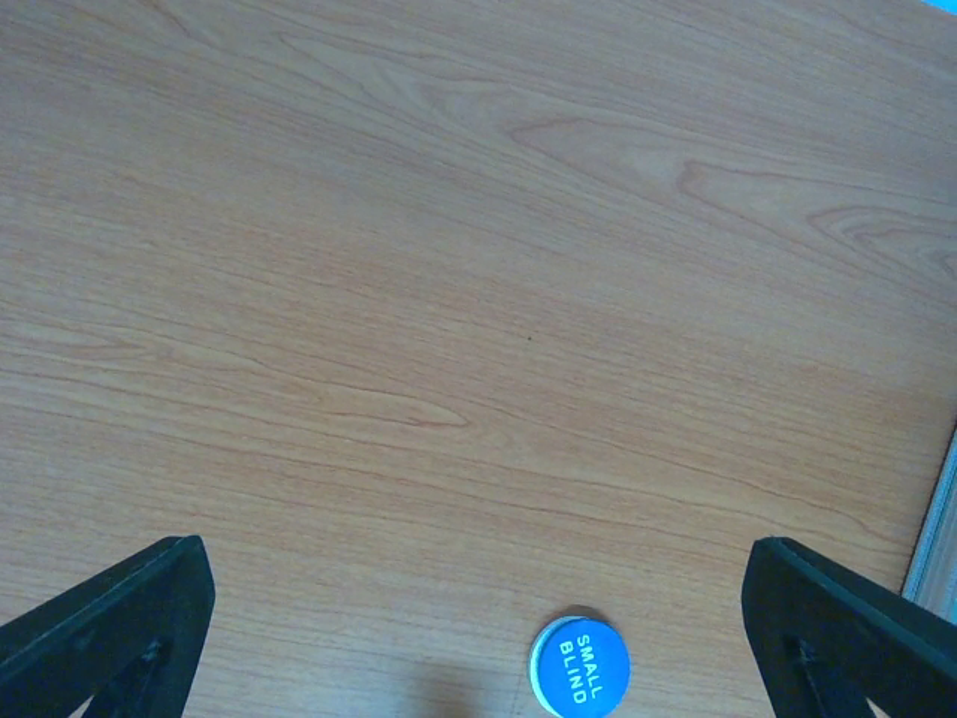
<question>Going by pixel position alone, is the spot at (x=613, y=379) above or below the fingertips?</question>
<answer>above</answer>
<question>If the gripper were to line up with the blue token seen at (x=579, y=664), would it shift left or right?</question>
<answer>right</answer>
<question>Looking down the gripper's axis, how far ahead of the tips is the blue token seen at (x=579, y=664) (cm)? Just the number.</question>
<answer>12</answer>
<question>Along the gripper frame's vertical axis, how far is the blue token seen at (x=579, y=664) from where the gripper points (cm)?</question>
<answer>down: 18</answer>
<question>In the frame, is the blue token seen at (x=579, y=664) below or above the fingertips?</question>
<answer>below</answer>
